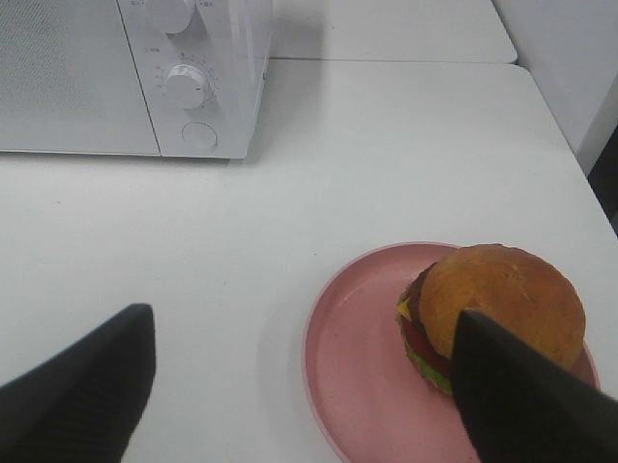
For the plate at 357,359 and point 499,306, which is farther from the camera? The plate at 357,359.
From where the camera is, is point 471,17 the more distant one compared to point 111,344? (yes/no) Yes.
Point 164,75 — depth? Give it in centimetres. 44.3 cm.
How far would I have to move to get from point 111,344 to the plate at 357,359 in a straight line? Give it in centimetres. 28.9 cm.
